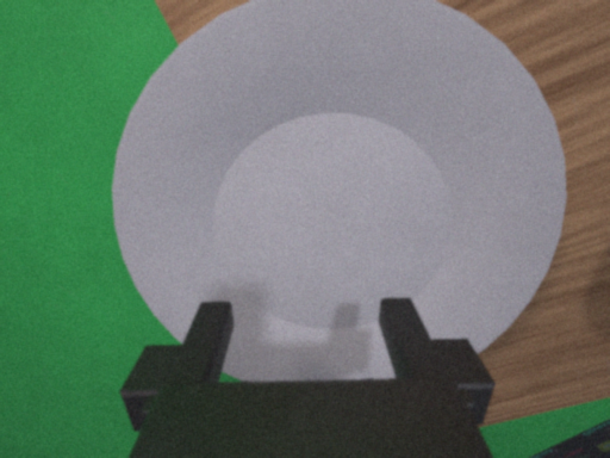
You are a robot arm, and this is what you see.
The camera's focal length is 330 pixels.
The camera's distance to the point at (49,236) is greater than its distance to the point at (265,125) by 0.041 m.
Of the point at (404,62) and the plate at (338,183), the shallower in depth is the point at (404,62).
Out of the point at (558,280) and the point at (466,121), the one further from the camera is the point at (558,280).
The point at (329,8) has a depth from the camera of 0.142 m.
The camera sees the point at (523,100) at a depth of 0.153 m.
